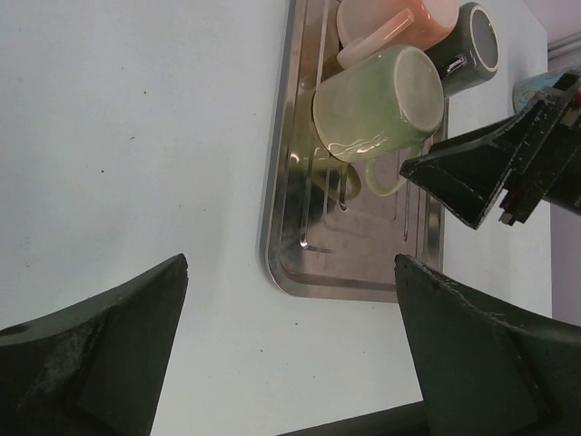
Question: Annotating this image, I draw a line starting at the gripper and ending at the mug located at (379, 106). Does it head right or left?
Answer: right

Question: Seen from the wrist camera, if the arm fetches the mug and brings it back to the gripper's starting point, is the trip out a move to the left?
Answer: no

